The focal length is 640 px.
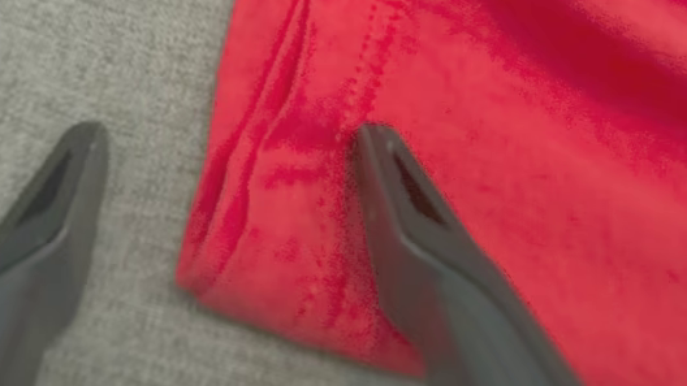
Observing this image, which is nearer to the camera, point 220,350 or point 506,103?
point 220,350

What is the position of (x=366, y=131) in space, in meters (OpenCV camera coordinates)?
(0.004, -0.010, 0.099)

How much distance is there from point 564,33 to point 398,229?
5.7 centimetres

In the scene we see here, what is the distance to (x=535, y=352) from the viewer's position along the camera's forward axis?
0.073m

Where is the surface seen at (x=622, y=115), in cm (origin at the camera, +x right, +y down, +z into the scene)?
(5.0, -1.5, 12.4)

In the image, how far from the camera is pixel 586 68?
0.122 meters

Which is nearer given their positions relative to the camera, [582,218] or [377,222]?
[377,222]

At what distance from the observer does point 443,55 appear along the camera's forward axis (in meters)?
0.116

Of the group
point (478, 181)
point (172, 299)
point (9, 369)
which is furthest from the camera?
point (478, 181)

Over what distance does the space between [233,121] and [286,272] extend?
0.025m

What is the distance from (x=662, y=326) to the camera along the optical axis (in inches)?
4.37

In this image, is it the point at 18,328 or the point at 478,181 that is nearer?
the point at 18,328

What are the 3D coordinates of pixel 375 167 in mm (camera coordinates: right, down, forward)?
(5, -4, 94)

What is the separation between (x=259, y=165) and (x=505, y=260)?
0.132 ft

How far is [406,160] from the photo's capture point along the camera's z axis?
0.311ft

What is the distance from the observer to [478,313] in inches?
3.02

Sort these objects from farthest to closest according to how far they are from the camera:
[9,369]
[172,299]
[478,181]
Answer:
[478,181]
[172,299]
[9,369]

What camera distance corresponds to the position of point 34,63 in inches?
3.63

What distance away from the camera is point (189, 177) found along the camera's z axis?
3.77 inches

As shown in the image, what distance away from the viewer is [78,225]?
0.079 metres

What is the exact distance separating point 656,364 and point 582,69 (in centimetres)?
5.0

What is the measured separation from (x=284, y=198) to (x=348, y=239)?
1.1 centimetres
